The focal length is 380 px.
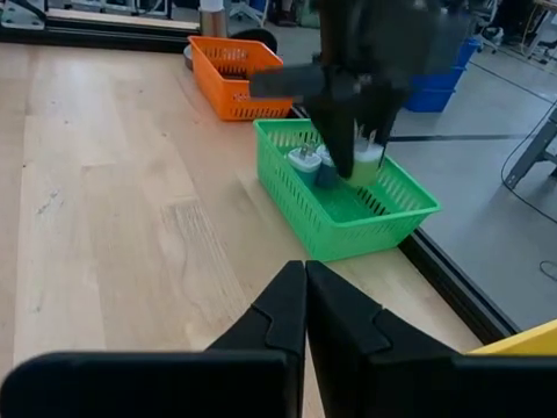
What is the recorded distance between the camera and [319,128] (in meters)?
0.309

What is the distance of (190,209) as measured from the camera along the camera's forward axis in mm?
326

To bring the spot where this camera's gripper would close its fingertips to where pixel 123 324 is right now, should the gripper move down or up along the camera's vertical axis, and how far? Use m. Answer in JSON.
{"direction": "down", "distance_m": 0.053}

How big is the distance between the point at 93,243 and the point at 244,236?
116 millimetres

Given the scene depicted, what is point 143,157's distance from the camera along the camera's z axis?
0.369 meters

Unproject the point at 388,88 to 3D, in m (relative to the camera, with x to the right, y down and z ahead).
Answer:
(0.088, -0.096, 0.304)

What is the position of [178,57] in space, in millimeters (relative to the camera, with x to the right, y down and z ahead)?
(-162, -244, 598)

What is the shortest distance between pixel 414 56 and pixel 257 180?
186 millimetres

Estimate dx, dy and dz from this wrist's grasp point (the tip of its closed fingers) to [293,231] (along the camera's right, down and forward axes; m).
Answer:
(0.006, 0.001, 0.223)

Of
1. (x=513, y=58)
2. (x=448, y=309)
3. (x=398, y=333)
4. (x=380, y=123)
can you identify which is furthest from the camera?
(x=513, y=58)

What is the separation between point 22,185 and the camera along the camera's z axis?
0.991 ft

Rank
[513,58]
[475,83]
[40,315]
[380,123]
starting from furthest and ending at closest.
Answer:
[513,58]
[475,83]
[380,123]
[40,315]

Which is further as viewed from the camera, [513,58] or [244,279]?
[513,58]

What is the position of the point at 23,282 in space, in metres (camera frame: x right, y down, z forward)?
(-0.165, 0.048, 0.235)

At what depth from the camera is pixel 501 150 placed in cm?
280.8

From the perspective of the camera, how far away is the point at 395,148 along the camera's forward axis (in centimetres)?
247.7

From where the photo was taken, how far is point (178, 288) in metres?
0.259

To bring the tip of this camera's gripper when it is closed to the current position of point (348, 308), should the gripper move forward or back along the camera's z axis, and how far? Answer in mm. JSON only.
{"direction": "back", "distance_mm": 35}

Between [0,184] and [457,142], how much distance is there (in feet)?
9.632

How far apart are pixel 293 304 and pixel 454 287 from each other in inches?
10.61

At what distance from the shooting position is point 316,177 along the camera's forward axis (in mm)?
379

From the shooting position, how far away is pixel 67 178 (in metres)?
0.320

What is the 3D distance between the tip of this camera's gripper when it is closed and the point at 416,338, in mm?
49

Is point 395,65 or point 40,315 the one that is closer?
point 40,315

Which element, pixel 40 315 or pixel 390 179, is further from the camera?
pixel 390 179

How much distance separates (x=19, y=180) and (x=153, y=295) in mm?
166

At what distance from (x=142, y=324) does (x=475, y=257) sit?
6.012ft
